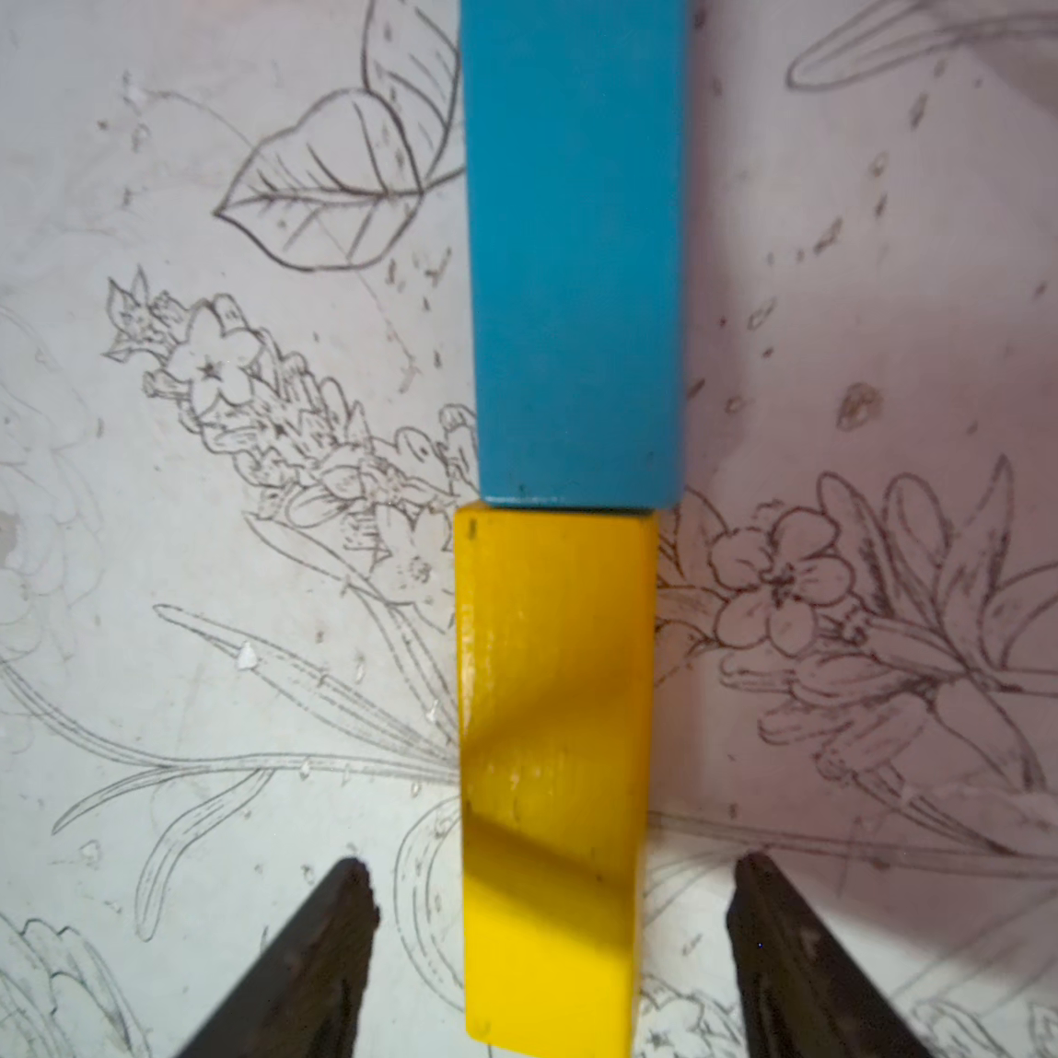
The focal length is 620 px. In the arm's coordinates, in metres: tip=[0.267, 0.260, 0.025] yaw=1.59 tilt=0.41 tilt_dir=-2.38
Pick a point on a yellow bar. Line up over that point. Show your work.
Yellow bar: at (556, 577)
Going straight down, the gripper lands at: (560, 887)
Error right in the picture ≈ -0.001 m
Error up in the picture ≈ 0.047 m
Picture right, in the arm's axes = (cos(yaw), sin(yaw)) = (cos(1.59), sin(1.59)) = (-0.019, 1.000)
Picture up, in the arm's axes = (-sin(yaw), cos(yaw)) = (-1.000, -0.019)
Move = error right * picture right + error up * picture up = -0.001 * (-0.019, 1.000) + 0.047 * (-1.000, -0.019) = (-0.047, -0.002) m
New position = tip + move = (0.267, 0.260) + (-0.047, -0.002) = (0.220, 0.258) m
Distance to move = sqrt((-0.047)^2 + (-0.002)^2) = 0.047 m
Lined up before the move (within 0.02 m)? 0.047 >= 0.02, so no
